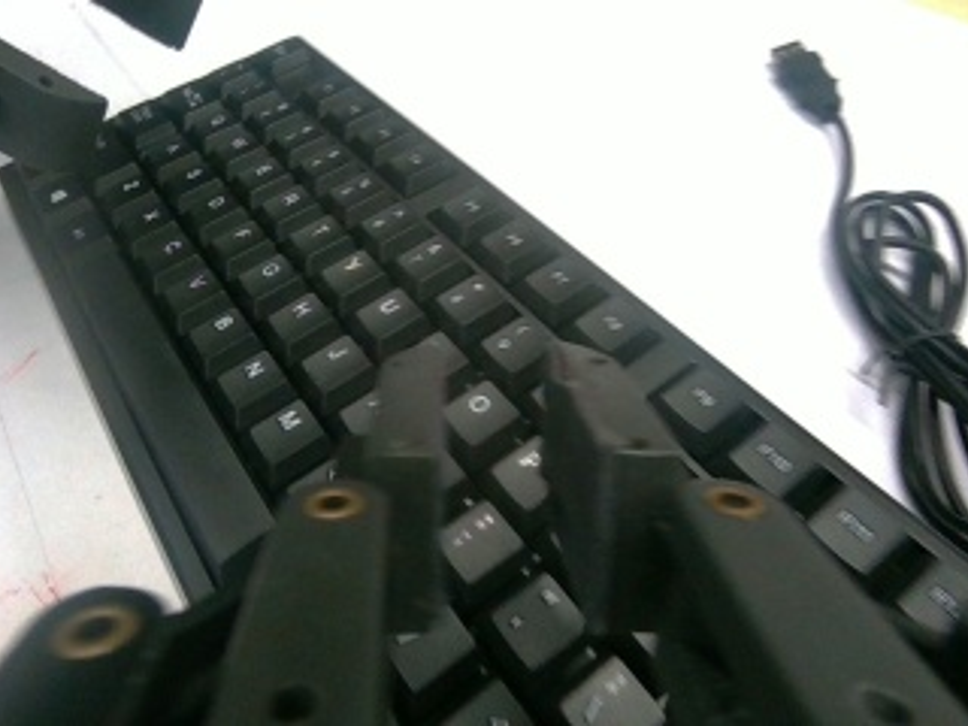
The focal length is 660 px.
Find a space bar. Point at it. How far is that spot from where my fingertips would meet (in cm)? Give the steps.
Where the fingertips would meet: pixel (486, 400), depth ≈ 11.2 cm
Space bar: pixel (210, 485), depth ≈ 14.7 cm
Ahead = object depth - fingertip depth = 14.7 - 11.2 = 3.5 cm
Right of the fingertips ≈ -5.9 cm
Down from the fingertips ≈ 2.1 cm
Straight-line distance = √(ahead² + right² + down²) = √(3.5² + (-5.9)² + 2.1²) = 7.2 cm
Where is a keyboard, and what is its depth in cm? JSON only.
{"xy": [273, 240], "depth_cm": 19.7}
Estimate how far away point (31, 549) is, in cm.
16.0
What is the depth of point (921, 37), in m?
0.27
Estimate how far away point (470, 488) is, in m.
0.14
